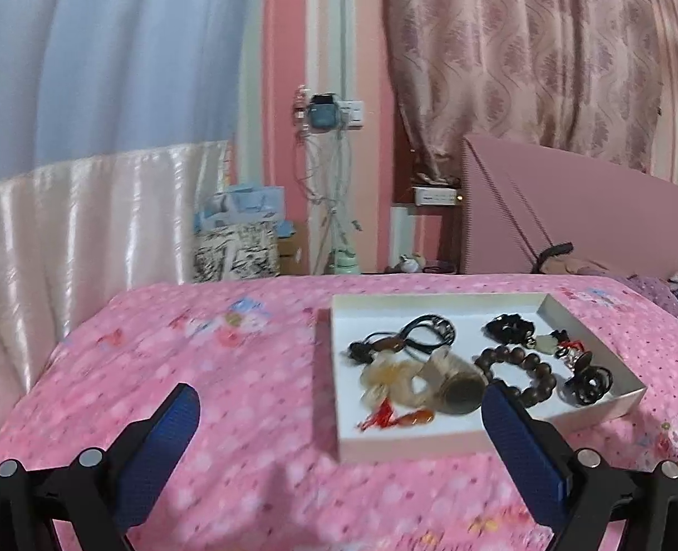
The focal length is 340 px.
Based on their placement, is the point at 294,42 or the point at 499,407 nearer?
the point at 499,407

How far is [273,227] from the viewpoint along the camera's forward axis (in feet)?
2.666

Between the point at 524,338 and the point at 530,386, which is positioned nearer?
the point at 530,386

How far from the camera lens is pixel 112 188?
1.487 feet

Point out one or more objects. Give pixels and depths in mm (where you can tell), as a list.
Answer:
- pink floral bedspread [239, 359]: 347 mm
- white tray [333, 381]

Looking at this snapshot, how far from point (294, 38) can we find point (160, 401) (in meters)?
1.203

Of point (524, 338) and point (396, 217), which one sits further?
point (396, 217)

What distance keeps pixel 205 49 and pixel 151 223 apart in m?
0.409

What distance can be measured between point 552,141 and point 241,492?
137.4 centimetres

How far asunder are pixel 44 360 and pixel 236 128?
1.023 m

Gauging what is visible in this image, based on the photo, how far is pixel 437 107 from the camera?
999 mm

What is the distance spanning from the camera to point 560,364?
1.085ft

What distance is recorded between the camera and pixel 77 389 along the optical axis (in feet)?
0.886

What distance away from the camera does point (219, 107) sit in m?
0.937

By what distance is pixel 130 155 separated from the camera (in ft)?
1.639

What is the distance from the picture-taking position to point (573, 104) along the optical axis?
973 mm

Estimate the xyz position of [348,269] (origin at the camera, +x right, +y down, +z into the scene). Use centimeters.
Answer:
(3.1, -2.2, 116.3)

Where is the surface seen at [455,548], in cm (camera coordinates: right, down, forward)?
(7.5, 17.2, 15.7)
